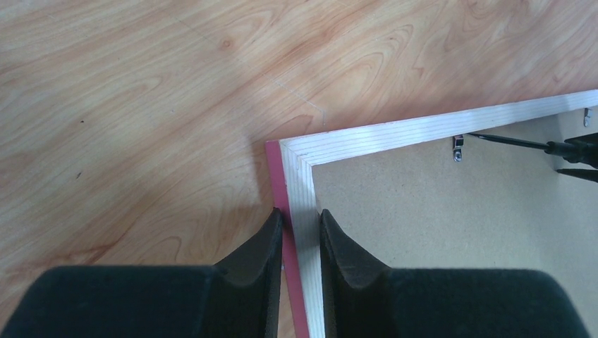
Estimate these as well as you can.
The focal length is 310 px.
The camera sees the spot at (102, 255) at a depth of 122 millimeters.
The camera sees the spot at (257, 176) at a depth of 150 millimeters.
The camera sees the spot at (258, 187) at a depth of 150 millimeters.
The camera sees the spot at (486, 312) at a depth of 31 millimeters.
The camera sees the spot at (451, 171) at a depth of 199 millimeters.
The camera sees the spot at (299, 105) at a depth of 158 millimeters.
